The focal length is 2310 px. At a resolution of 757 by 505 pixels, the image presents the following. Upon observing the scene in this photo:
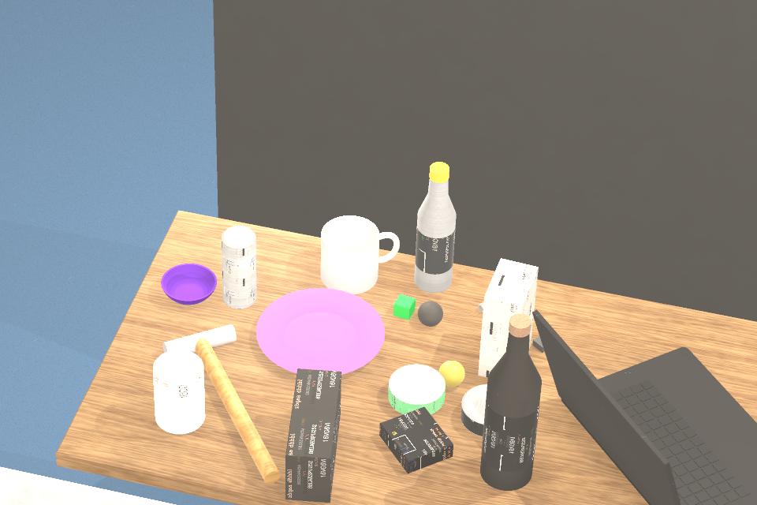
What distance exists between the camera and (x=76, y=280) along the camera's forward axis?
469.3 cm

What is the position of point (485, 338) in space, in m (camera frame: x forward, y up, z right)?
(3.465, -0.129, 0.160)

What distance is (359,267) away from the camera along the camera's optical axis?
3.612 metres

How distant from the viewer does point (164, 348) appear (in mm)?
3525

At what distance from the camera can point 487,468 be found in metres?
3.332

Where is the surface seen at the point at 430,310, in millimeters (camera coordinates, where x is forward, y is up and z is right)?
(3571, -90, 81)

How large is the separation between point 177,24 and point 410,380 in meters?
2.098

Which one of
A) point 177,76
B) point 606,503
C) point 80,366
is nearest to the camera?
point 606,503

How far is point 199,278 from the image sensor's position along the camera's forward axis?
3650mm

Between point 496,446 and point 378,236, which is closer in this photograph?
point 496,446

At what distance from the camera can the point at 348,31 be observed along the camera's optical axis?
376.6 centimetres

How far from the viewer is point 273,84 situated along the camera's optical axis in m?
3.877

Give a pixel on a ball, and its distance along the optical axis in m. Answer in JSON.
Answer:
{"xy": [452, 372], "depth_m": 3.472}

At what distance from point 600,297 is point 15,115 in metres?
1.873

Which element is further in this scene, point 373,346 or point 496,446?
point 373,346

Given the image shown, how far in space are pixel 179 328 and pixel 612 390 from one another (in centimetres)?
67.3

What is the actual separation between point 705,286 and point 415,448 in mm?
784

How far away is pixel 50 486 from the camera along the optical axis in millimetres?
3064
